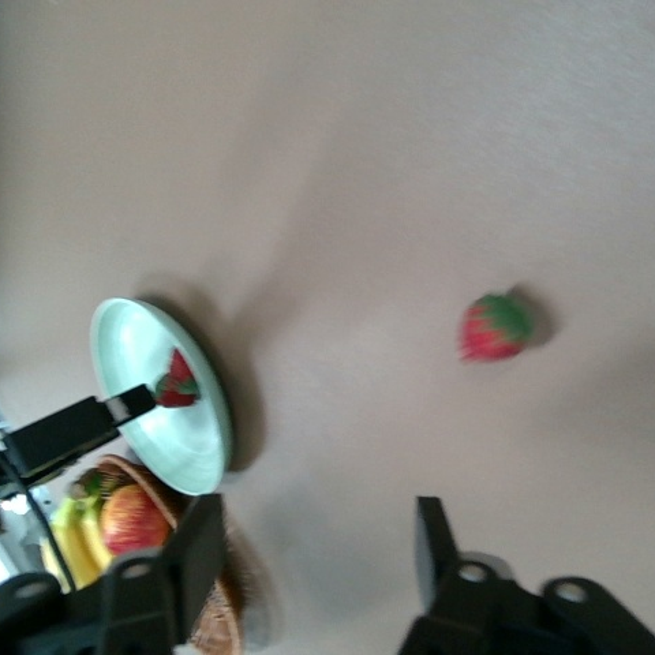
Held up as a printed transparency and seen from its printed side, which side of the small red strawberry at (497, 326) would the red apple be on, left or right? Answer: left
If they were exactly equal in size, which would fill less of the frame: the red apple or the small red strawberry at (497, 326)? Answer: the red apple
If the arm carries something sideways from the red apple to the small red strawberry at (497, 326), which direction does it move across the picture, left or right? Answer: right
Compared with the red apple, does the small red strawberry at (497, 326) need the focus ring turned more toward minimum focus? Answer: yes
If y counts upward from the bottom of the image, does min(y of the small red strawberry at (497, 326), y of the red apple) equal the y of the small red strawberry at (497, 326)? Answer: no
